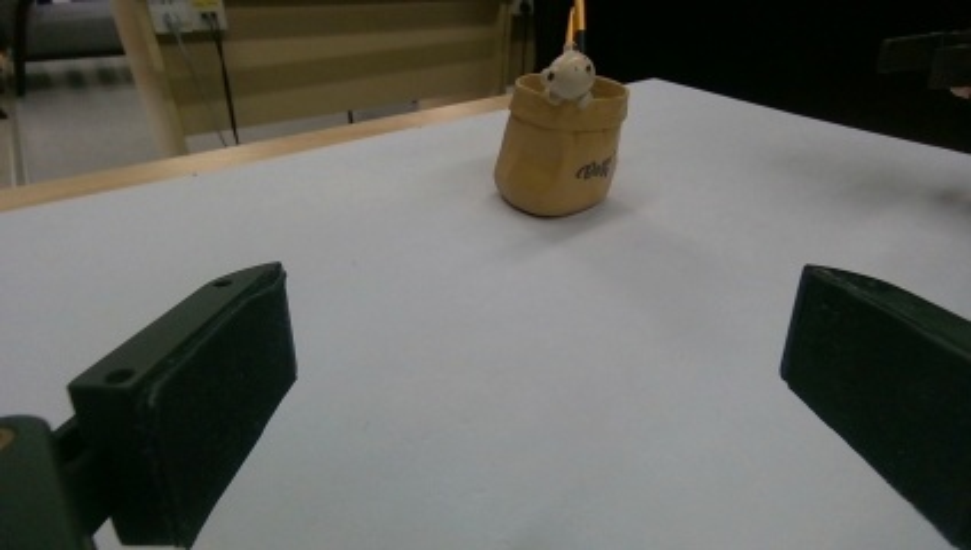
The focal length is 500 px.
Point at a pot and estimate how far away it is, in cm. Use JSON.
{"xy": [559, 147], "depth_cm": 30.5}
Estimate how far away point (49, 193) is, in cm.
37.0
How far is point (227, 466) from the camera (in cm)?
7.2
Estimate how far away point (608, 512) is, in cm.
16.5
